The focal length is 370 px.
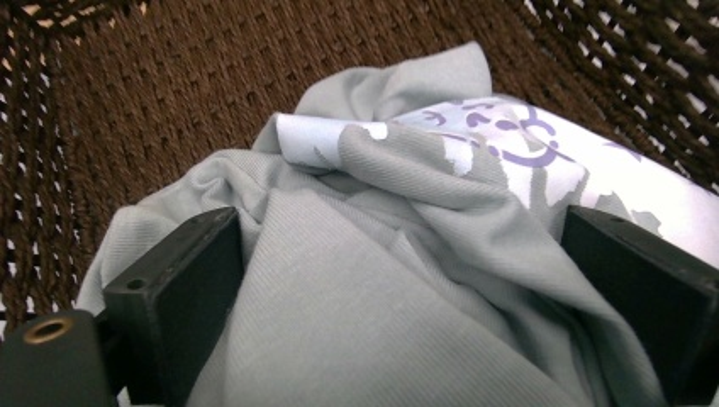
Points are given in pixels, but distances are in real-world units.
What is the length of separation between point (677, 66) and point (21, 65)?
0.30 metres

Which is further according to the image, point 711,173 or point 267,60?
point 267,60

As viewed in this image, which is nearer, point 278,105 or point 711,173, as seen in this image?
point 711,173

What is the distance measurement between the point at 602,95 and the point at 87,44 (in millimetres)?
288

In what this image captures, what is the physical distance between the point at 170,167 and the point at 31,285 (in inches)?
2.95

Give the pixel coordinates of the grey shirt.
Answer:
(399,280)

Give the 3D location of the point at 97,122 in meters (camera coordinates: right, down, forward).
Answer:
(-0.146, -0.045, 0.204)

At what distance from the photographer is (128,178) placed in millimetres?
189

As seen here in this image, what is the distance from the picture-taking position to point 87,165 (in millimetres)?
195

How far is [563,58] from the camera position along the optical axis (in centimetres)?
17.9

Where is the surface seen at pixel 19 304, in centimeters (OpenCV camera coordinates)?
(-12.8, 3.8, 13.8)

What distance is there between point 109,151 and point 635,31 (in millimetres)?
255

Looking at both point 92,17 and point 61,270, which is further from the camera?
point 92,17

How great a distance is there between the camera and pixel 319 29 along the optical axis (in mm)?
206

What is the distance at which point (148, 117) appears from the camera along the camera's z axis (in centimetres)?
20.2

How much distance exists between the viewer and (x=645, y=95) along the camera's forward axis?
0.15 m

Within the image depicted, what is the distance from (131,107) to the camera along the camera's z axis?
8.06 inches

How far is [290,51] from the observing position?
0.20m
